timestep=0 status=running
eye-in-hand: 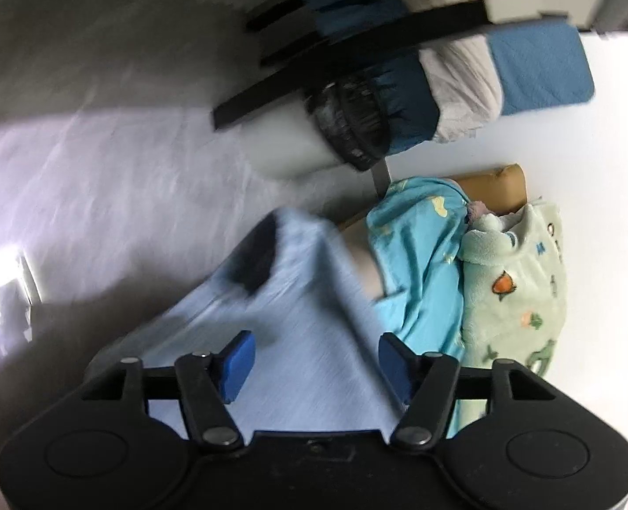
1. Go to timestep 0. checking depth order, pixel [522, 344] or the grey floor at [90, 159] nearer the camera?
The grey floor at [90, 159].
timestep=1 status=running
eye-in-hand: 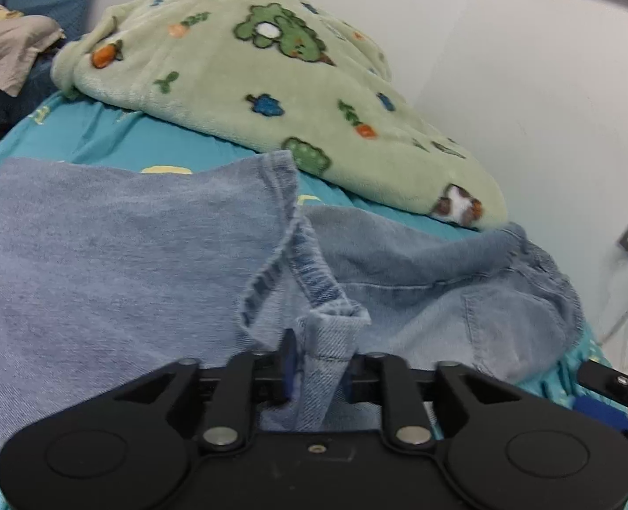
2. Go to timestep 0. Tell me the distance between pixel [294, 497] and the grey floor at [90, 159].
53 centimetres.
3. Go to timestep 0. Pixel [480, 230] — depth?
52 centimetres.
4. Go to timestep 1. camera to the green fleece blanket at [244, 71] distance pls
43 centimetres.
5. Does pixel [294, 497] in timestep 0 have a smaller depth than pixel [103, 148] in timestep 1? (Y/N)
Y.
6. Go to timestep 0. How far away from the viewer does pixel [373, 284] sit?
34 centimetres.
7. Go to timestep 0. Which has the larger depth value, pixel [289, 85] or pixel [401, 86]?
Pixel [401, 86].
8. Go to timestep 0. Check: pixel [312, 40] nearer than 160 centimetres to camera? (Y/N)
Y.
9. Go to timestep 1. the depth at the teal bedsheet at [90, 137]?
33 centimetres.
